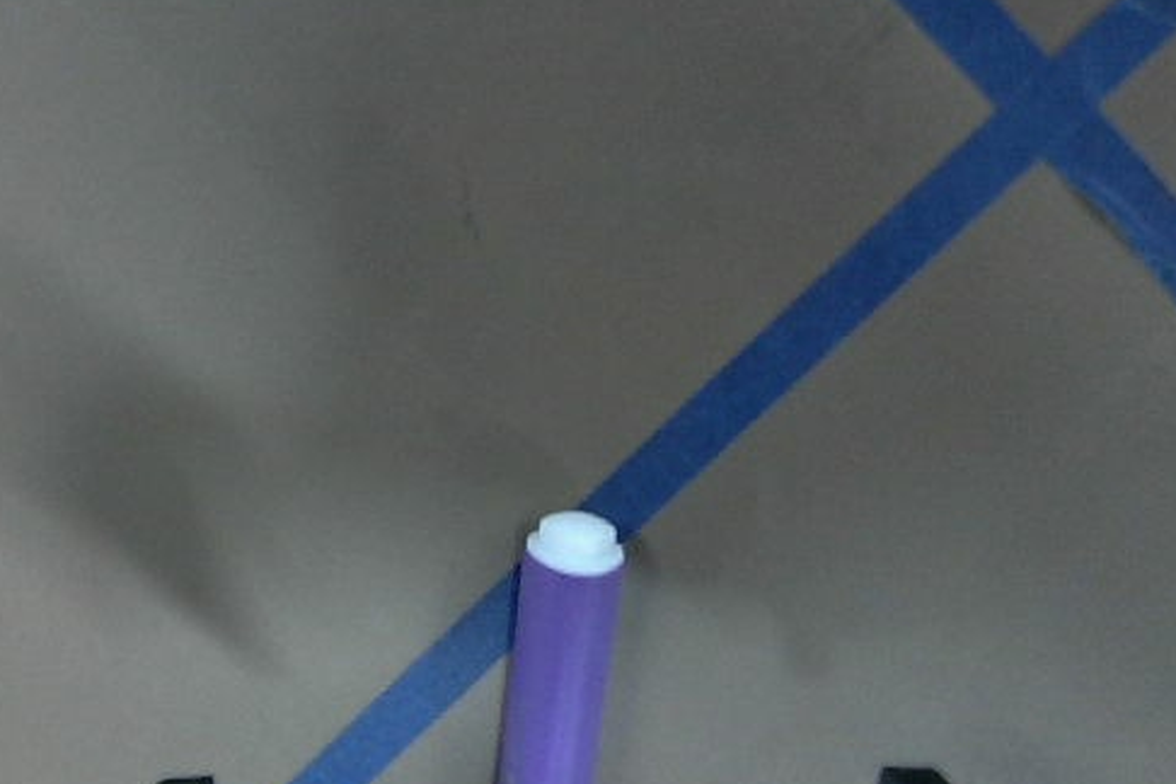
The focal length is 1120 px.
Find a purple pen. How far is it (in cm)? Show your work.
Position in the image: (574, 562)
Opposite edges: (502, 739), (596, 751)
Apparent size = √((596 - 502)² + (751 - 739)²) = 95 px
True size ≈ 1.5 cm
Distance = focal length × true size / apparent size = 1120 × 1.5 / 95 = 17.7 cm
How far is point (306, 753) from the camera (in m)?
0.193
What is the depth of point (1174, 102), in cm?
16.5
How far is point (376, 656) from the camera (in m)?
0.189
